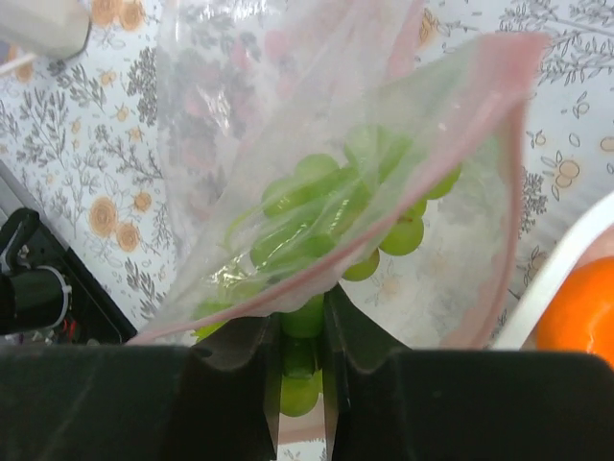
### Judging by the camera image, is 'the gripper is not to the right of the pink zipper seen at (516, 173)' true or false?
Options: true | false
true

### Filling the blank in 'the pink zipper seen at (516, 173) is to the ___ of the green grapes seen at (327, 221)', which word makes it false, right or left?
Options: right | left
left

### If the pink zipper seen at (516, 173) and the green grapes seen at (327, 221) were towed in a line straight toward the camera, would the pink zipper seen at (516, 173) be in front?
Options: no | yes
no

